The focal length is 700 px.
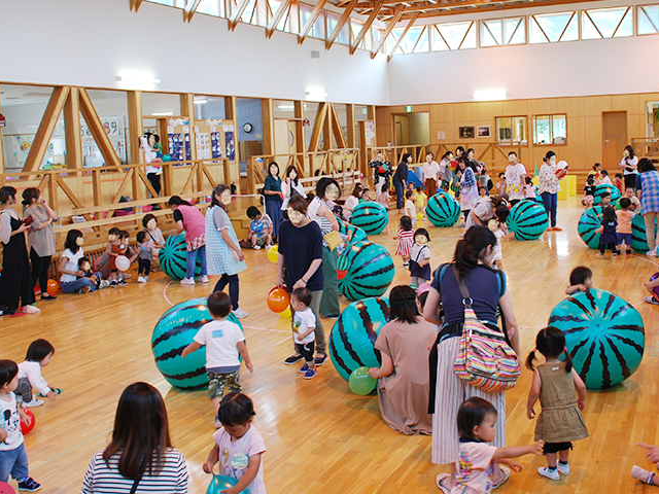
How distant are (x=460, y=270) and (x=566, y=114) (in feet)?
76.1

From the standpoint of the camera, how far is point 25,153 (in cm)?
2146

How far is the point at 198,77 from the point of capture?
17114 millimetres

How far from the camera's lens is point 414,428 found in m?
5.15

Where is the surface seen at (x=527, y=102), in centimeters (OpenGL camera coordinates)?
(734, 536, -2572)

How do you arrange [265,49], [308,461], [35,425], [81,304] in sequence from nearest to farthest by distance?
[308,461] < [35,425] < [81,304] < [265,49]

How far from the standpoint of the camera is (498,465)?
4351mm

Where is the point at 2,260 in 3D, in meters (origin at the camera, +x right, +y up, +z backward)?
(-4.62, -0.20, -10.13)

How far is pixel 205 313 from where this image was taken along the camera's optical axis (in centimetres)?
624

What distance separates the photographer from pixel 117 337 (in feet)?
27.1

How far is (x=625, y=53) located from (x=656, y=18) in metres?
1.47

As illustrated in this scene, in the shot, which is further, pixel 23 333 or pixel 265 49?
pixel 265 49

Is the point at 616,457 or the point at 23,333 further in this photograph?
the point at 23,333

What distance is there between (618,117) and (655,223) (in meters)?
15.0

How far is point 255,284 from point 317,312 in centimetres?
423

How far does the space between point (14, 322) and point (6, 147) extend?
14.7 m

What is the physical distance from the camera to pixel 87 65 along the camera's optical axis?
13958mm

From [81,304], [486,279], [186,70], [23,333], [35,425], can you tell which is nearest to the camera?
[486,279]

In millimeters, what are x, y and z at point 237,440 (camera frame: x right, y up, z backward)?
(-454, -960, -3494)

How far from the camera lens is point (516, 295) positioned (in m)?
9.24

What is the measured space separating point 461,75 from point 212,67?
39.4 ft

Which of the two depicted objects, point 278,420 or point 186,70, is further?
point 186,70

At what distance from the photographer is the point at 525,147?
86.2 feet
